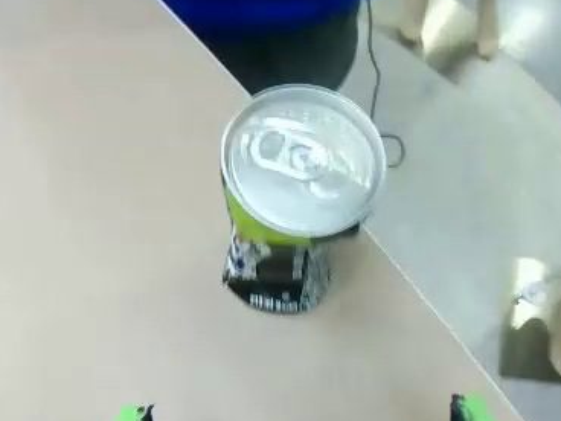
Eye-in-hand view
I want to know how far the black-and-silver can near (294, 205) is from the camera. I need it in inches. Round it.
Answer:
6 inches
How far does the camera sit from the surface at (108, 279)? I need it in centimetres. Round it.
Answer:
26 centimetres
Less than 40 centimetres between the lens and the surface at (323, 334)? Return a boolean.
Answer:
true
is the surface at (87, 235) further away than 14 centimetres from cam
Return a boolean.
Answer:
true
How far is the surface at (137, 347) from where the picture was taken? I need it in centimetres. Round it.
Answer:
25 centimetres
